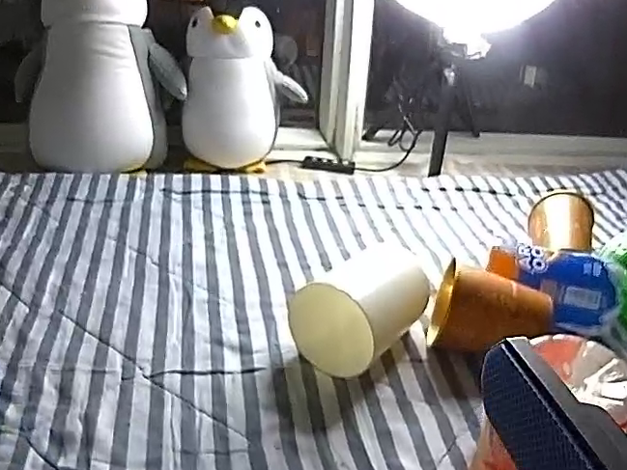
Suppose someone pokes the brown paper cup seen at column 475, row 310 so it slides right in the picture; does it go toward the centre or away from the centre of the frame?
away from the centre
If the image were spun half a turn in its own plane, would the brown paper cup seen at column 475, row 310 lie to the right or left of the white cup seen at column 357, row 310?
left
